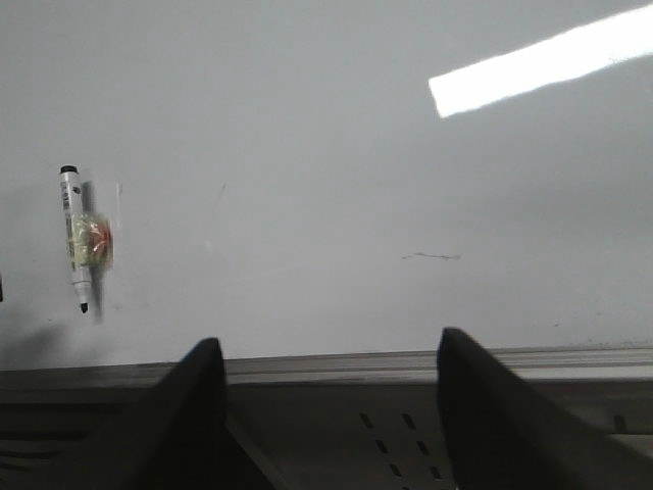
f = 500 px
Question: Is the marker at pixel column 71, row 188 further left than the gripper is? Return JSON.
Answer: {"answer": true}

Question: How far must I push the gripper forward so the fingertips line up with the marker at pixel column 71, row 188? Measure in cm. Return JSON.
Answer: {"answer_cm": 33.4}

